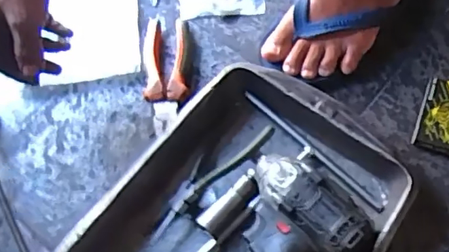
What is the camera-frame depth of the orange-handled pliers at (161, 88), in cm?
60.4
